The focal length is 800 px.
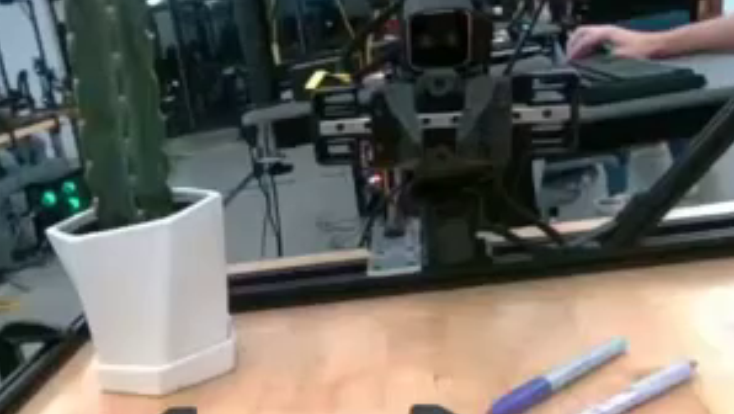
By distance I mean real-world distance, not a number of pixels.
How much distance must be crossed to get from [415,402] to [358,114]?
0.696 ft

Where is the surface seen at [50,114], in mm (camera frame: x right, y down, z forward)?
(-2023, -603, 4933)

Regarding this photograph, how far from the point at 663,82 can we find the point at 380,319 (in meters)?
0.707

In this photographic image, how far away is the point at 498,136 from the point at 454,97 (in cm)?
4.2

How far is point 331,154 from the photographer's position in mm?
619

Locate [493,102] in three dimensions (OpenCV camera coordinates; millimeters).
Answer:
(83, -70, 580)

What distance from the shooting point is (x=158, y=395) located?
0.604 metres

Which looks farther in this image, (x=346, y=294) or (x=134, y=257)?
(x=346, y=294)

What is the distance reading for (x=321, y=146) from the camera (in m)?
0.617

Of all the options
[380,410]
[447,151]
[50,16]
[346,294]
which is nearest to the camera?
[380,410]

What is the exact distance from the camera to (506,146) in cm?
59.6

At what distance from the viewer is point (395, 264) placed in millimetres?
786

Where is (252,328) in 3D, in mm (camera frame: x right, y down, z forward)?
(-107, 113, 731)

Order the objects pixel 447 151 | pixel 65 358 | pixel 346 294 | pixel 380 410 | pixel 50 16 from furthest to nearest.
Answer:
1. pixel 50 16
2. pixel 346 294
3. pixel 65 358
4. pixel 447 151
5. pixel 380 410

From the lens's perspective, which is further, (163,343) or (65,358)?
(65,358)

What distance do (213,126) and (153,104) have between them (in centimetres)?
411.2

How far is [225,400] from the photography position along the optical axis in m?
0.589

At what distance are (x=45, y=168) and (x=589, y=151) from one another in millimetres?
4188

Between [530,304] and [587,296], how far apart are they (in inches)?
1.79

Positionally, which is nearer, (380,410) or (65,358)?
(380,410)

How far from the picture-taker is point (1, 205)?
443.1 centimetres

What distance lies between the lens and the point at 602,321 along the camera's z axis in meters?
0.641

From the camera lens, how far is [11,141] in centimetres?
458.3
